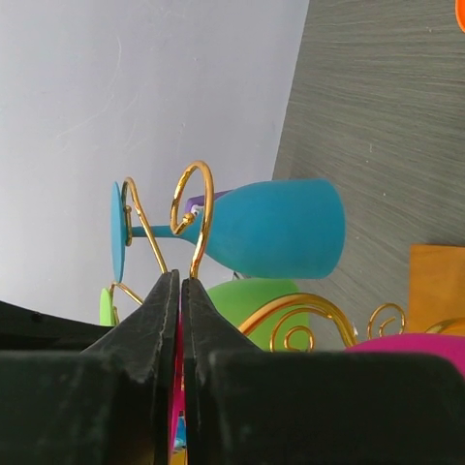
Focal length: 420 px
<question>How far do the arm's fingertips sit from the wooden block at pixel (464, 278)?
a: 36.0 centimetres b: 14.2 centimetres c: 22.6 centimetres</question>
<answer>a: 36.0 centimetres</answer>
